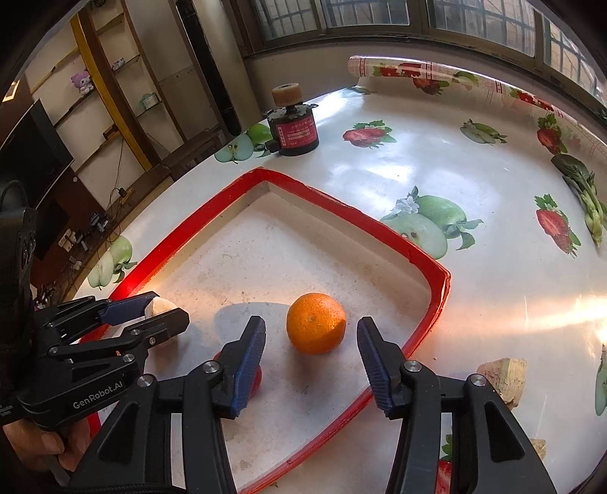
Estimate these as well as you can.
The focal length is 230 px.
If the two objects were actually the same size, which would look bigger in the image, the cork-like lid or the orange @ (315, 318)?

The orange.

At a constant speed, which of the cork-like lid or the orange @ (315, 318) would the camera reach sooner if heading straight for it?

The orange.

